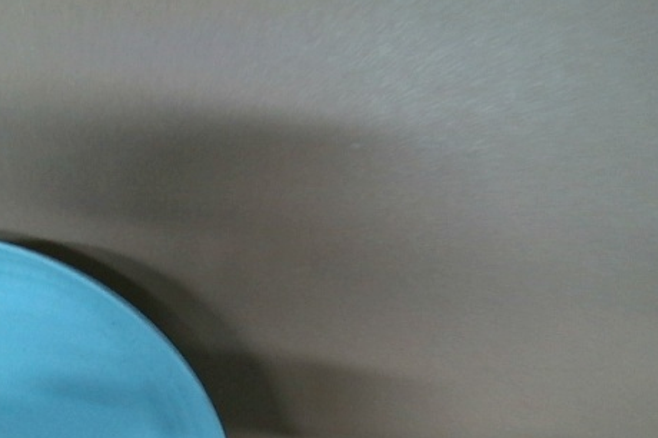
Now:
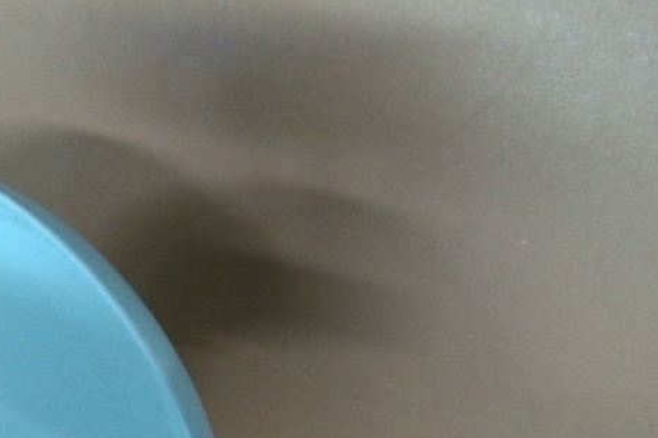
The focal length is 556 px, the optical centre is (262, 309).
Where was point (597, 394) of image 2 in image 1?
[466, 328]
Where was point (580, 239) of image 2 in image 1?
[412, 135]
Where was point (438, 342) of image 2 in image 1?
[276, 287]
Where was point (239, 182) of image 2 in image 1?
[13, 109]
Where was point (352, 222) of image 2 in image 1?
[152, 145]
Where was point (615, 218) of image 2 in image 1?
[446, 104]
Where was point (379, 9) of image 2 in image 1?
out of view
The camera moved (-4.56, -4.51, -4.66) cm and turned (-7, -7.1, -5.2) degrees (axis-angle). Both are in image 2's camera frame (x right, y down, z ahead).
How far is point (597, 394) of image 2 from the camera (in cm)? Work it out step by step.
Same point in image 1: (466, 328)
Lens distortion: small
With the camera's turn undone = (466, 328) rotated by (7, 7.1, 5.2) degrees = (549, 282)
Disparity in y = 282 - 394 = -112 px
Pixels from centre = 282 - 309 = -27 px
Depth = (focal length × move down - pixels from centre × move ahead) / disparity = (556 × (-4.51) - (-27) × (-4.66)) / (-112) = (-2507.56 - 125.82) / (-112) = -2633.38 / (-112) = 23.5 cm
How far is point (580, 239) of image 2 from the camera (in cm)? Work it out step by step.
Same point in image 1: (412, 135)
Lens distortion: small
With the camera's turn undone = (412, 135) rotated by (7, 7.1, 5.2) degrees = (518, 66)
Disparity in y = 66 - 239 = -173 px
Pixels from centre = 66 - 309 = -243 px
Depth = (focal length × move down - pixels from centre × move ahead) / disparity = (556 × (-4.51) - (-243) × (-4.66)) / (-173) = (-2507.56 - 1132.38) / (-173) = -3639.94 / (-173) = 21.0 cm
